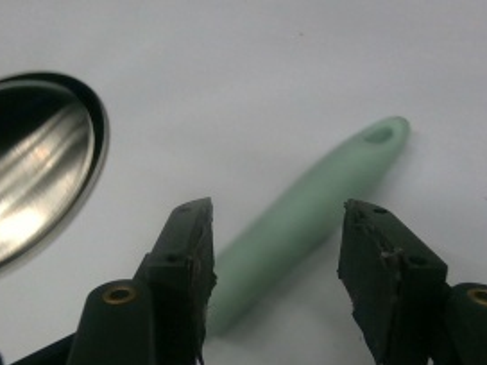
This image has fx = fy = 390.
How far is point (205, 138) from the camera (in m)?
0.202
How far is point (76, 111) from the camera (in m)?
0.225
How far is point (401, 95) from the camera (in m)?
0.190
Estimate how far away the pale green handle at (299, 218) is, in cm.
16.6
